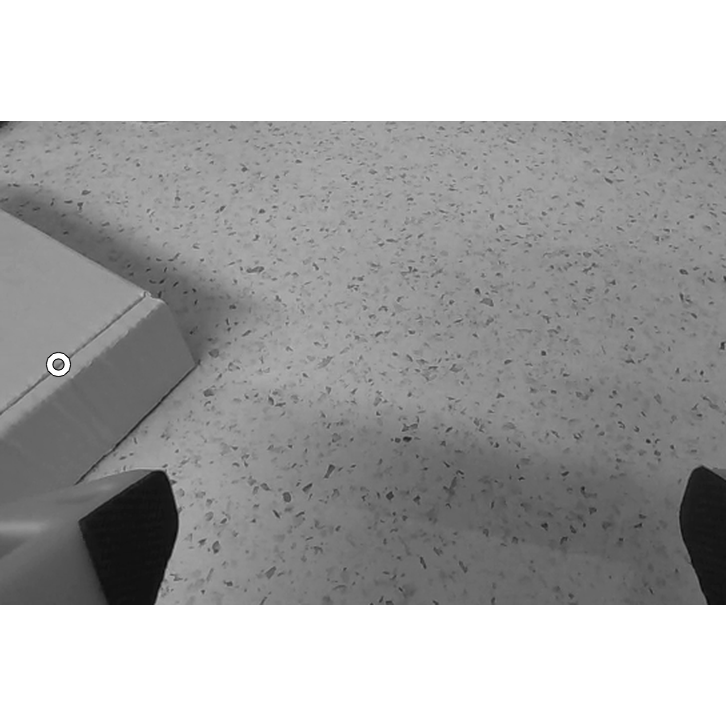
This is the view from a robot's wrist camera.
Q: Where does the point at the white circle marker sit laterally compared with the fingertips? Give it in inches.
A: left 4.2
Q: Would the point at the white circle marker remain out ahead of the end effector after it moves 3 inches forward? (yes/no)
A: no
